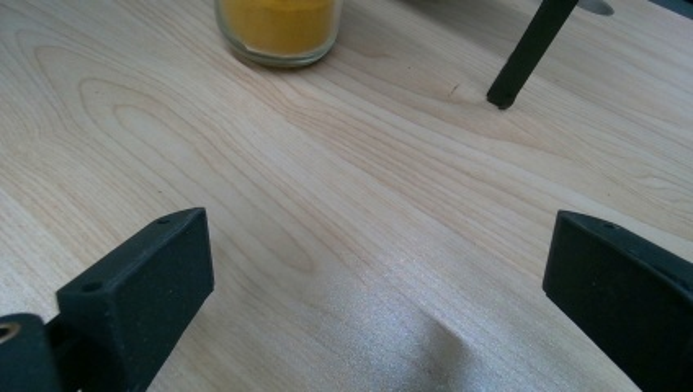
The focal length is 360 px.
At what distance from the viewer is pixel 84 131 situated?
0.092 m

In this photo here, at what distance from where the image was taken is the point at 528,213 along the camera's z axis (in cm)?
10.5

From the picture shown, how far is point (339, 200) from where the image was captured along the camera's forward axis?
94 millimetres

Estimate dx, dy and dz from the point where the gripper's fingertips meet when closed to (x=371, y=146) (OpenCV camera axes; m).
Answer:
(-0.001, -0.022, -0.003)

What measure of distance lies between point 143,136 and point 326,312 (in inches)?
2.65

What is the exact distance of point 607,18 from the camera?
8.44 inches

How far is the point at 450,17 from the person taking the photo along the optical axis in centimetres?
17.5

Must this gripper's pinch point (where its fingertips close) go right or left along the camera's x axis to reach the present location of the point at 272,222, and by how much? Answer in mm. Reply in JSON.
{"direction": "left", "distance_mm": 27}

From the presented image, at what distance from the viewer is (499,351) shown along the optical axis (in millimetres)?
78

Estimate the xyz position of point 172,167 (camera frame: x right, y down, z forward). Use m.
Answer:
(-0.044, -0.007, 0.090)

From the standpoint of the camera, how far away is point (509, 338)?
0.080 meters

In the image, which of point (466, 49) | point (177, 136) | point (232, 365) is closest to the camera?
point (232, 365)

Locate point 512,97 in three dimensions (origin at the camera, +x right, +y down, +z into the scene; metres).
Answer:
(0.061, -0.036, 0.130)

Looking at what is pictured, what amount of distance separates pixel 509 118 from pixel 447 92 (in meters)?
0.025

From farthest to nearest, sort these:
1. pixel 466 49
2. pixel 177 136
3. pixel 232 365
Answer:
pixel 466 49, pixel 177 136, pixel 232 365

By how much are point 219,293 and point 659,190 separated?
14.7 centimetres

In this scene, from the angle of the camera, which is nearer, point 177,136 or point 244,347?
point 244,347

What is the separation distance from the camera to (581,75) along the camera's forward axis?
6.44 inches

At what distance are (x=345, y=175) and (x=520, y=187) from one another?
0.183ft

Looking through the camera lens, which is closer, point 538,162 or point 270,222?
point 270,222

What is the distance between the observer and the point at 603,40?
19.4cm

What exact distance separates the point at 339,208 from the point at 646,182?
0.113 metres

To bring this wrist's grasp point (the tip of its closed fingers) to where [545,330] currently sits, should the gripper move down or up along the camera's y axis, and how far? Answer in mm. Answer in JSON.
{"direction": "down", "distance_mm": 25}

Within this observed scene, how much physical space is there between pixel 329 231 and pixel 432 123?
0.190 feet

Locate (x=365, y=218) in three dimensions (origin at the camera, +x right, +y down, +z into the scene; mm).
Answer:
(5, 6, 93)

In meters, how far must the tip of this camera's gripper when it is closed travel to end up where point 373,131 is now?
0.027

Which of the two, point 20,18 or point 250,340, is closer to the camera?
point 250,340
